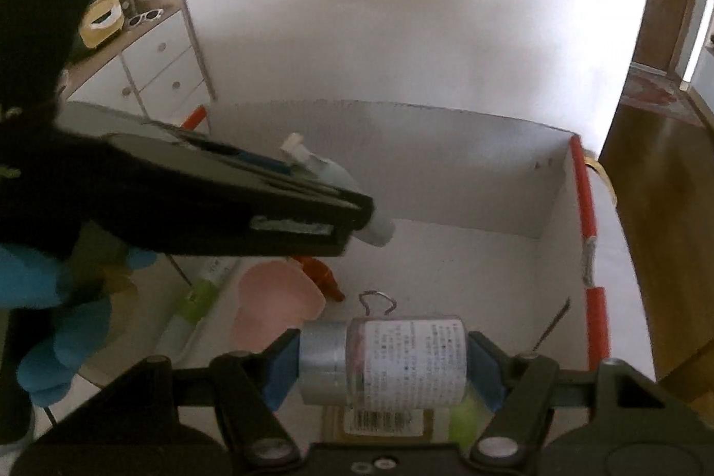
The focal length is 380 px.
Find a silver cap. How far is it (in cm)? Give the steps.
Pixel: (324, 381)
Edge pixels: (299, 363), (346, 363)
Size in the image = 346 − 299 = 47 px
Real size ≈ 1.6 cm
Depth = focal length × real size ÷ size in the image = 380 × 1.6 ÷ 47 = 12.9 cm
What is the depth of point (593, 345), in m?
0.142
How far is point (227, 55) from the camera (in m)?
1.030
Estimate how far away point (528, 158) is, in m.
0.241
